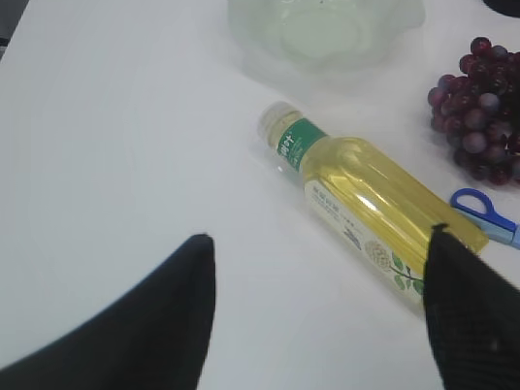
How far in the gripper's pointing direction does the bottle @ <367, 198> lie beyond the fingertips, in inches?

8.2 in

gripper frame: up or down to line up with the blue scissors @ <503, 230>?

down

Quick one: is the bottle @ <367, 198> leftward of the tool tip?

no

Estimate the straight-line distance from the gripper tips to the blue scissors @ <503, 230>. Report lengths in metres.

0.310 m

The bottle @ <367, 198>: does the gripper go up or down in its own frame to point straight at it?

down

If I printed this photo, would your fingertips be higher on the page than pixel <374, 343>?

yes

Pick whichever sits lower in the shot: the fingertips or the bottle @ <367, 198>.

the fingertips

